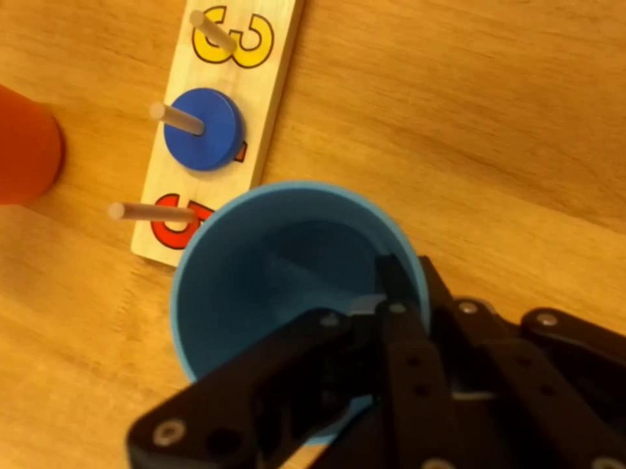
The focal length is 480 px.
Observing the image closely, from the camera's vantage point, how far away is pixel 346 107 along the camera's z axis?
22.4 centimetres

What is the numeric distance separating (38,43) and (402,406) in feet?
0.934

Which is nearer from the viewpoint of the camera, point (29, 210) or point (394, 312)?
point (394, 312)

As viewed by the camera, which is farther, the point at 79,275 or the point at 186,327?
the point at 79,275

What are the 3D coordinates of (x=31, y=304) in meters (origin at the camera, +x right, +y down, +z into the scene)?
(-0.157, 0.039, 0.270)

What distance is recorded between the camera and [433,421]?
77 millimetres

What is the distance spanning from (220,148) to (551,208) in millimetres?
148

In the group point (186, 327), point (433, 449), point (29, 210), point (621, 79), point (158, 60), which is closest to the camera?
point (433, 449)

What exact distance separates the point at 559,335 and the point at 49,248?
0.257m

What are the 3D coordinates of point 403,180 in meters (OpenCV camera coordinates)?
(0.041, -0.025, 0.217)

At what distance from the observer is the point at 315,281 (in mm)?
211

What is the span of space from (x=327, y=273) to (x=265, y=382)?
0.115 meters

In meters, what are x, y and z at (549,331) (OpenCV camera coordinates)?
(0.057, 0.024, 0.114)

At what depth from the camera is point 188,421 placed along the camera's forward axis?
0.284 ft

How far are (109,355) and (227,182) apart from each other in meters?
0.115

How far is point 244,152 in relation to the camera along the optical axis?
0.227 metres

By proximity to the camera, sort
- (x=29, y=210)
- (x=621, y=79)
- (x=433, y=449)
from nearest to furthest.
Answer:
(x=433, y=449), (x=621, y=79), (x=29, y=210)

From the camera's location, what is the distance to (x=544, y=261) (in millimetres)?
202

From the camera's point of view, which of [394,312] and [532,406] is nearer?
[532,406]

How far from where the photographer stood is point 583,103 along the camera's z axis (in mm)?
198

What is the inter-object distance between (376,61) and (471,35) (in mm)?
42

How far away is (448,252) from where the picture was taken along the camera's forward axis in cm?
21.2

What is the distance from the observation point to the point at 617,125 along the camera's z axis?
0.195m
